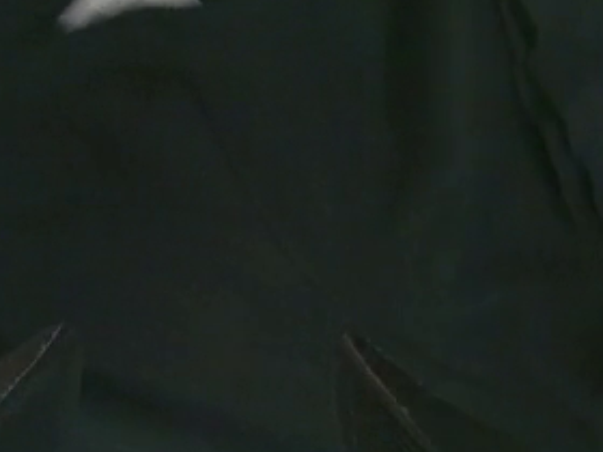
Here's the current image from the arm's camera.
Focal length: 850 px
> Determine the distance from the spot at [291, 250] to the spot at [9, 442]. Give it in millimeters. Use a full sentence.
A straight line from the spot at [291, 250] to the spot at [9, 442] would be 131 mm long.
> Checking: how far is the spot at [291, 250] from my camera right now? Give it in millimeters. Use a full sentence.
The spot at [291, 250] has a depth from the camera of 220 mm.
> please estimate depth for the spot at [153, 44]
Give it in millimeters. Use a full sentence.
From the lens, the spot at [153, 44] is about 189 mm away.
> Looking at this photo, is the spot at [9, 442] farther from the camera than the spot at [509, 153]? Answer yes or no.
no
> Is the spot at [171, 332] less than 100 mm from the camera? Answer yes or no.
no
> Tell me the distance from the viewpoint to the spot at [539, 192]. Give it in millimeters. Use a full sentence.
The distance between the lens and the spot at [539, 192] is 240 mm.
